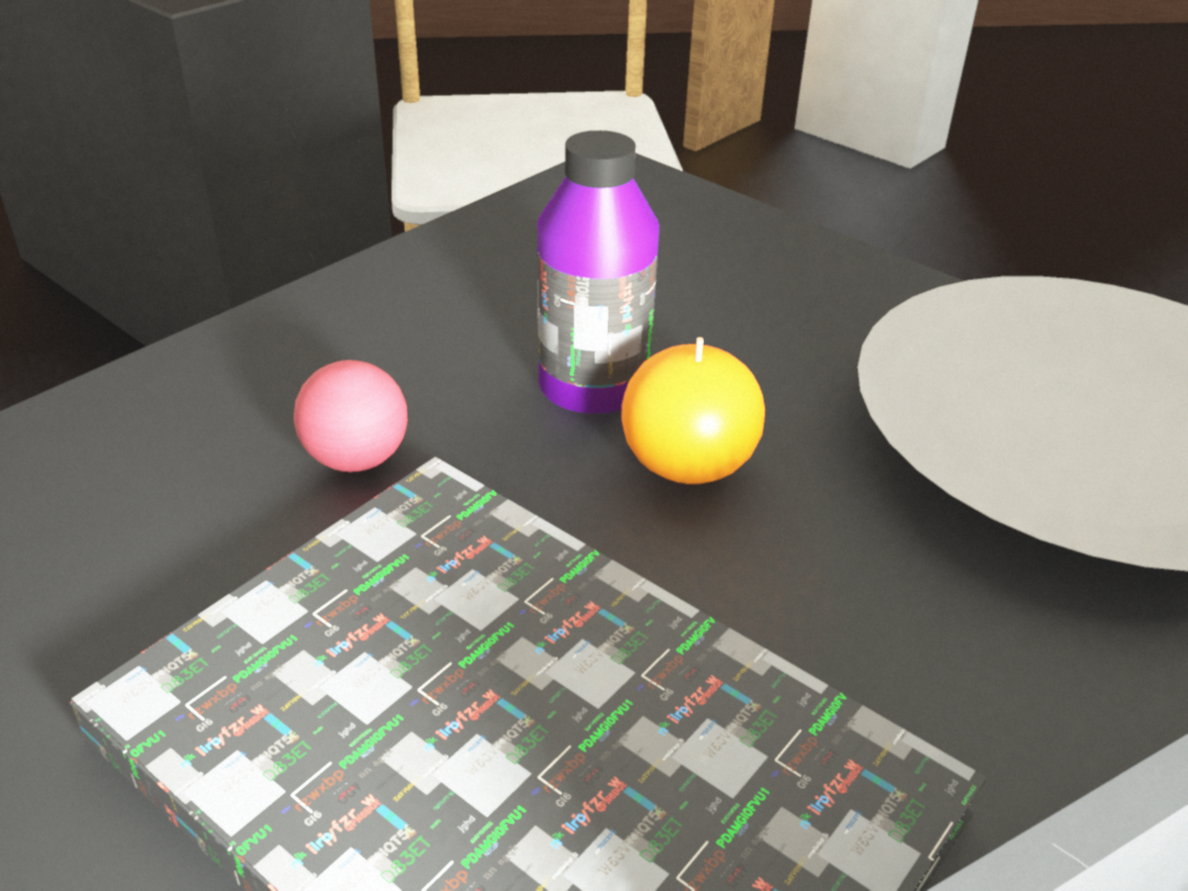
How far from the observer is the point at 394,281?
63.0 centimetres

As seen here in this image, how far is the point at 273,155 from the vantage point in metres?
1.770

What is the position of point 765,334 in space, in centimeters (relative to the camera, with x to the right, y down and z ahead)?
(8.9, -5.8, 59.7)

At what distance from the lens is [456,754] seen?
0.364 meters

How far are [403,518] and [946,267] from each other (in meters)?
2.218

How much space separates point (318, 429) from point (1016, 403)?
324 mm

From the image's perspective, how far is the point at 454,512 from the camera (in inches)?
17.85

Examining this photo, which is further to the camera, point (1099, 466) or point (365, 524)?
point (1099, 466)

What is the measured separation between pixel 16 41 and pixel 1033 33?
118.75 inches

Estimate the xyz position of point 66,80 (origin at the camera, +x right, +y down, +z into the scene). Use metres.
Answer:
(-0.854, -0.591, 1.859)

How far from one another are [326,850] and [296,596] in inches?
4.19

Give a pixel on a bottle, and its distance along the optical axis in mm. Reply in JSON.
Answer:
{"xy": [595, 276], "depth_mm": 494}

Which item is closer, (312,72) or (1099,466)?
(1099,466)

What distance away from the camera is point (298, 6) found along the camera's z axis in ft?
5.539

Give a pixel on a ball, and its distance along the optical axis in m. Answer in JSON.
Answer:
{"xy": [350, 416], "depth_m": 0.471}

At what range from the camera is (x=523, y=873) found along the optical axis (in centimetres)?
33.2

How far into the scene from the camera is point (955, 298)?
588mm

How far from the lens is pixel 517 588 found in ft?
1.383
